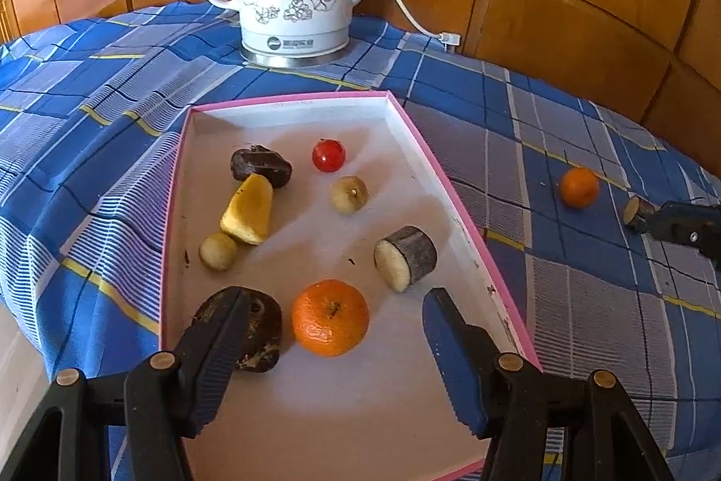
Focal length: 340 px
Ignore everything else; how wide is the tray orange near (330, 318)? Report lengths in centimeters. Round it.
4 cm
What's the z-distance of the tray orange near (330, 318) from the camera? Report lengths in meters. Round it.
0.15 m
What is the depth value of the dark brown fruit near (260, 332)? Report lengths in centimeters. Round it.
16 cm
